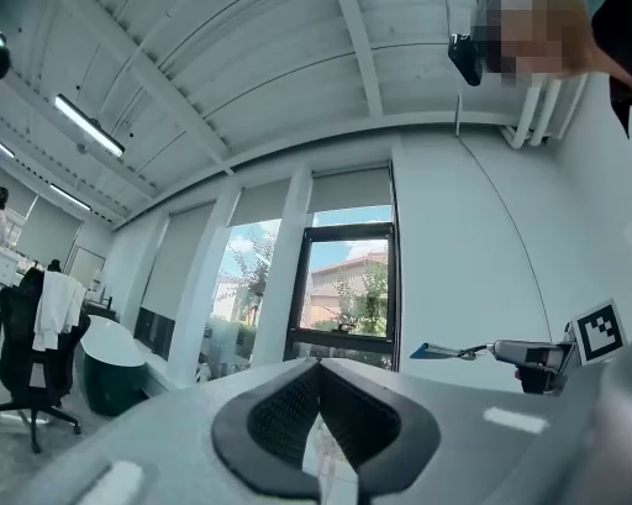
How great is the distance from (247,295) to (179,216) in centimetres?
213.9

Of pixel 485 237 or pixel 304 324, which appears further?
pixel 304 324

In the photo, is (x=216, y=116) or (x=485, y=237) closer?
(x=485, y=237)

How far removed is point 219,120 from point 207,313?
6.449 ft

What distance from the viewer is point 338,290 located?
1.38 m

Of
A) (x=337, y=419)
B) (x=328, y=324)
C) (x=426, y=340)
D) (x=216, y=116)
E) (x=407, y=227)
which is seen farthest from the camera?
(x=216, y=116)

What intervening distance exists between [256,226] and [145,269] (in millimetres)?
2149

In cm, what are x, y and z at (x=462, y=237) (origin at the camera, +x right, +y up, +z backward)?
(84.9, 10.1, -92.6)

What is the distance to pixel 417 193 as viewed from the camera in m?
1.14

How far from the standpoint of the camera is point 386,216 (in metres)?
1.43

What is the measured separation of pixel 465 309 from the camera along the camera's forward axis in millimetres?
776

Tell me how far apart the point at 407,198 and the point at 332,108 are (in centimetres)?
108.9

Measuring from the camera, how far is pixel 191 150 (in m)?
1.94

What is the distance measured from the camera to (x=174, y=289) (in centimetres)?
195.8

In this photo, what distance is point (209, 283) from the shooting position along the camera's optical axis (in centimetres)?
161.7

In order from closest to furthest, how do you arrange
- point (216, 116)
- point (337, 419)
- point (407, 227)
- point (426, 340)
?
1. point (337, 419)
2. point (426, 340)
3. point (407, 227)
4. point (216, 116)

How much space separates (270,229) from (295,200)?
463 mm

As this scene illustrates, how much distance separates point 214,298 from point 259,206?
105.5cm

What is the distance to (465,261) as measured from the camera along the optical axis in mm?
871

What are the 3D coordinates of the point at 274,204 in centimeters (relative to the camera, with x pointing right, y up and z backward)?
(-39.4, 46.6, -175.0)

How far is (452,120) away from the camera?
1.14m

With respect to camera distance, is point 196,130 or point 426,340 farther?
point 196,130

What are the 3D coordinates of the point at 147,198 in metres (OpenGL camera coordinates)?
(-2.907, 1.005, -2.550)
